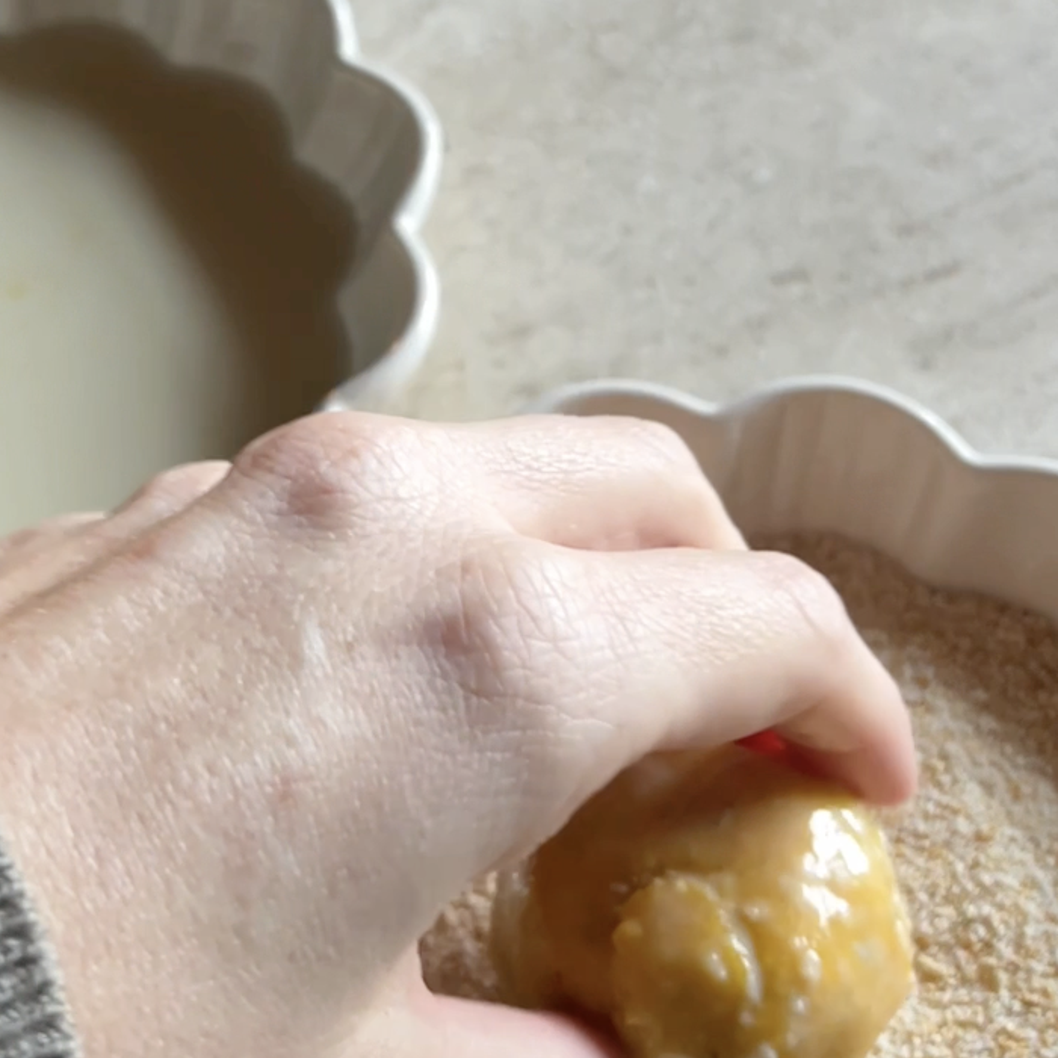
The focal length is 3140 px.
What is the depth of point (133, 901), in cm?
32.5
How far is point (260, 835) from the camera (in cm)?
32.7
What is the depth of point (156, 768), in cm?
32.9
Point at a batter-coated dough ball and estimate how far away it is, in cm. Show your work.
Pixel: (715, 930)
Opposite edges: (505, 875), (910, 983)
Span in pixels = √((910 - 505)² + (983 - 875)²) = 419 px
Physical span ≈ 4.9 cm
Depth = focal length · physical span / span in pixels = 3140 · 4.9 / 419 = 36.7 cm
